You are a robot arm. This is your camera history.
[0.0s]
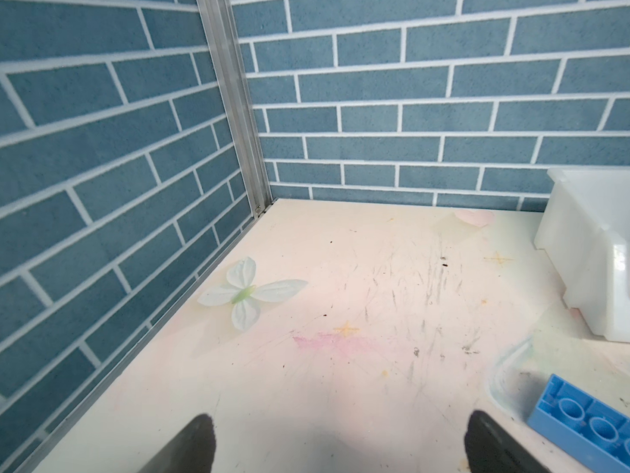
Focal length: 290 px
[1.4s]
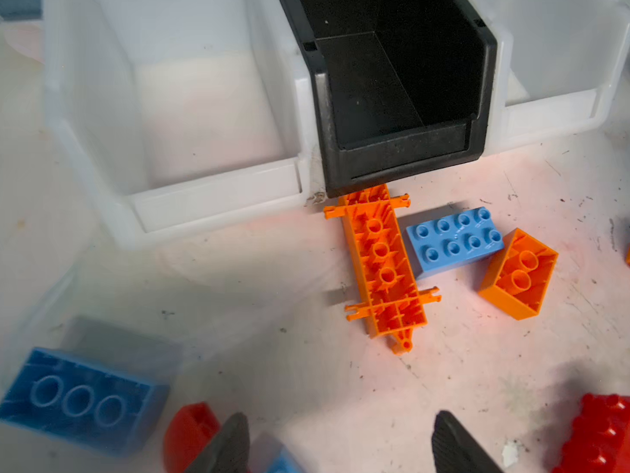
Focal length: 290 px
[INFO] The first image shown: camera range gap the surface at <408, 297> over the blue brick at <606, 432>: 133 mm
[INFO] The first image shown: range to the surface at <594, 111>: 325 mm
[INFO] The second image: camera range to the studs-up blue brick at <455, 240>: 190 mm
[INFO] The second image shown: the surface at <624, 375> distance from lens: 176 mm
